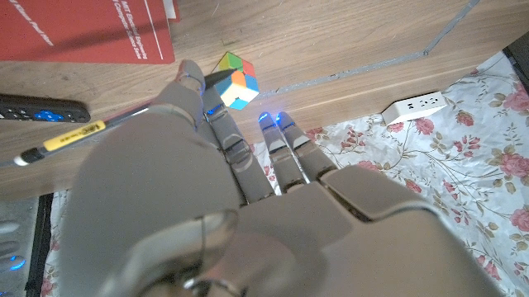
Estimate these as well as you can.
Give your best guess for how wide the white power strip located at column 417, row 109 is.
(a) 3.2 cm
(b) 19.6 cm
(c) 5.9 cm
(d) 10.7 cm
c
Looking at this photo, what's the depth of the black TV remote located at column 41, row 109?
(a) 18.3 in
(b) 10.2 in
b
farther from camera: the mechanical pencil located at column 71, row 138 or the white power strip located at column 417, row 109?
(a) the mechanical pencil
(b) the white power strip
b
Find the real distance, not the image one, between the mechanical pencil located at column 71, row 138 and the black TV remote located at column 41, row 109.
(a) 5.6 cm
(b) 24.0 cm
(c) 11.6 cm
b
